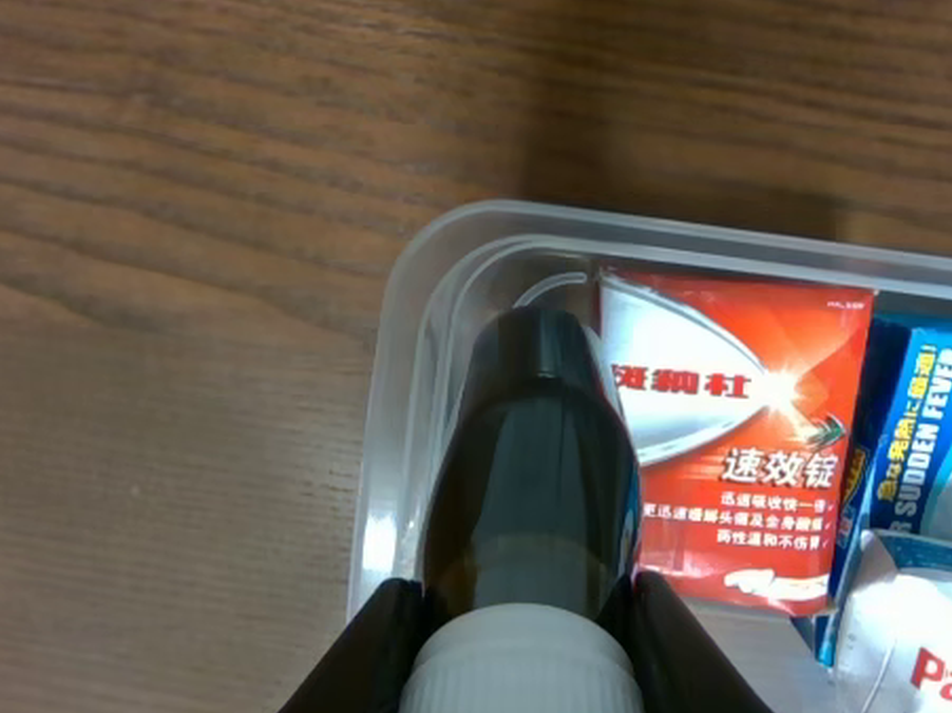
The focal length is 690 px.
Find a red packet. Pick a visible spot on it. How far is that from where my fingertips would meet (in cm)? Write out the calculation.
Where the fingertips would meet: at (496, 612), depth ≈ 9.5 cm
Red packet: at (735, 355), depth ≈ 17.2 cm
Ahead = object depth - fingertip depth = 17.2 - 9.5 = 7.7 cm
Right of the fingertips ≈ 5.9 cm
Down from the fingertips ≈ -3.7 cm
Total distance = √(ahead² + right² + down²) = √(7.7² + 5.9² + (-3.7)²) = 10.4 cm
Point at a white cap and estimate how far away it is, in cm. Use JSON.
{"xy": [524, 684], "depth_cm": 7.0}
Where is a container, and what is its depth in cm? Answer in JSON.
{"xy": [505, 254], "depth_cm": 20.7}
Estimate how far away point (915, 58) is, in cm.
19.3
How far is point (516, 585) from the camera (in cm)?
8.3
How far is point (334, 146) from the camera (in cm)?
20.4
